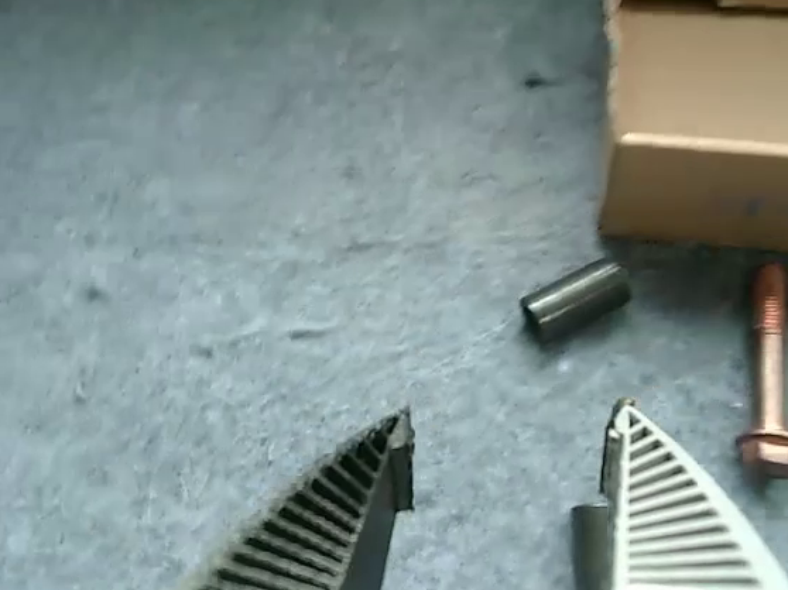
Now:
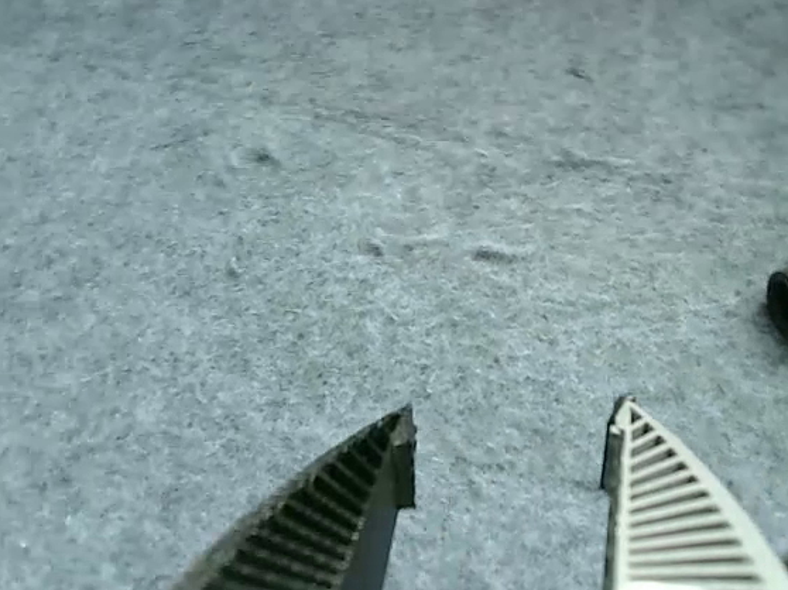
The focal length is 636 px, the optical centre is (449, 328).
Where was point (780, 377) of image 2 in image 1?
[544, 378]
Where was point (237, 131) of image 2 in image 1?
[67, 276]
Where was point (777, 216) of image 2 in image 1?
[520, 256]
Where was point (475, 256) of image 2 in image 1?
[291, 337]
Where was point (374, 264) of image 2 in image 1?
[207, 364]
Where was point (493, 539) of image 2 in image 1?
hidden
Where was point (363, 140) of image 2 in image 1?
[180, 261]
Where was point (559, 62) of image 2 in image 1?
[336, 167]
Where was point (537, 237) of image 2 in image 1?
[339, 311]
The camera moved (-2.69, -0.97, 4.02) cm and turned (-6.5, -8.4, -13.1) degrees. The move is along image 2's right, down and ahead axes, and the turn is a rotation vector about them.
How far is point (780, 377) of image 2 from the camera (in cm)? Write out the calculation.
Same point in image 1: (544, 378)
Lens distortion: small
With the camera's turn undone = (544, 378) rotated by (6.5, 8.4, 13.1) degrees = (635, 338)
Disparity in x = 635 - 780 = -145 px
Pixels from centre = 635 - 449 = 186 px
Depth = (focal length × move right - pixels from centre × move ahead) / disparity = (636 × (-2.69) - 186 × 4.02) / (-145) = (-1710.84 - 747.72) / (-145) = -2458.56 / (-145) = 17.0 cm
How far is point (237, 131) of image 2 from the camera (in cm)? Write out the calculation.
Same point in image 1: (67, 276)
Lens distortion: small
With the camera's turn undone = (67, 276) rotated by (6.5, 8.4, 13.1) degrees = (205, 138)
Disparity in x = 205 - 237 = -32 px
Pixels from centre = 205 - 449 = -244 px
Depth = (focal length × move right - pixels from centre × move ahead) / disparity = (636 × (-2.69) - (-244) × 4.02) / (-32) = (-1710.84 - (-980.88)) / (-32) = -729.96 / (-32) = 22.8 cm
